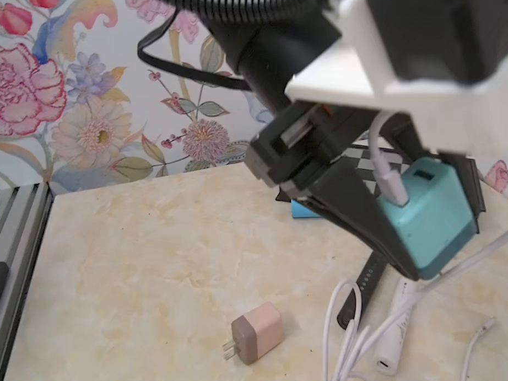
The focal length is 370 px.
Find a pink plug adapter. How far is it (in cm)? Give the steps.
Pixel: (258, 333)
Edges: (225, 355), (280, 314)
Size in pixels = √((280 - 225)² + (355 - 314)²) = 69 px
True size ≈ 7.1 cm
Depth = focal length · true size / size in pixels = 370 · 7.1 / 69 = 38.1 cm
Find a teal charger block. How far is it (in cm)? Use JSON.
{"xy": [427, 215], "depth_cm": 16.6}
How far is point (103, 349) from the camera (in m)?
0.38
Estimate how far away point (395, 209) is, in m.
0.17
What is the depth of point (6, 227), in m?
0.54
